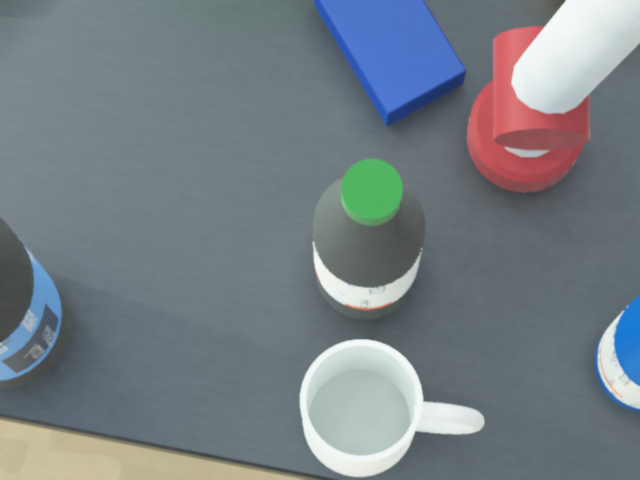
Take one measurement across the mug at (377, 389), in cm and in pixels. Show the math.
Real size ≈ 6.8 cm
Edge pixels: (357, 340), (404, 452)
Size in pixels = √((404 - 357)² + (452 - 340)²) = 121 px
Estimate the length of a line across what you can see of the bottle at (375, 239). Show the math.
Real size ≈ 5.8 cm
Edge pixels: (313, 239), (423, 239)
Size in pixels = 423 - 313 = 110 px
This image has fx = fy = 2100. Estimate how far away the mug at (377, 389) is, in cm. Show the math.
Distance = focal length × real size / size in pixels = 2100 × 6.8 / 121 = 118.0 cm
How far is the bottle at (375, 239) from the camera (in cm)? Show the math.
Distance = focal length × real size / size in pixels = 2100 × 5.8 / 110 = 110.7 cm
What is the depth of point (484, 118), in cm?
123.1
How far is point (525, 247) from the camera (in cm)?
125.2
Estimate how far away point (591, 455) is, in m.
1.229
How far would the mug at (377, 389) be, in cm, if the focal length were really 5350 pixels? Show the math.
Distance = focal length × real size / size in pixels = 5350 × 6.8 / 121 = 300.7 cm
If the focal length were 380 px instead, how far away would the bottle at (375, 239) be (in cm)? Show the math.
Distance = focal length × real size / size in pixels = 380 × 5.8 / 110 = 20.0 cm
